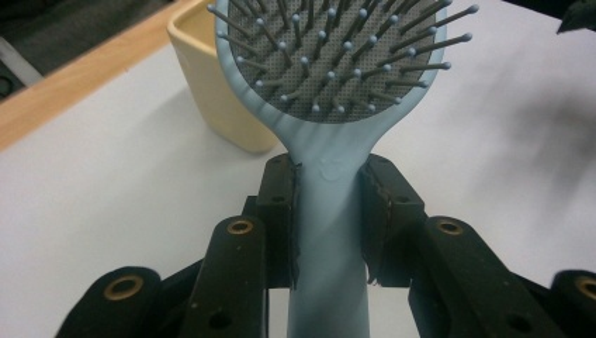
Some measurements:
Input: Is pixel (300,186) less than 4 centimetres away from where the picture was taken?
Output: no
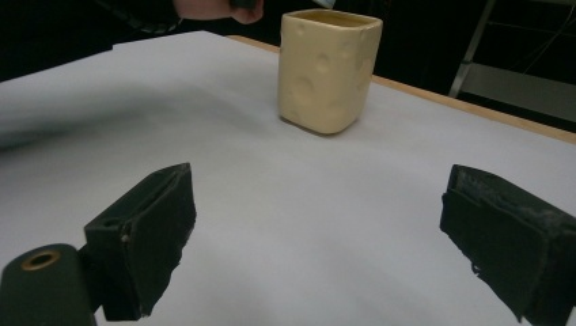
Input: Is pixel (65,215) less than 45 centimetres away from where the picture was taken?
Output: yes
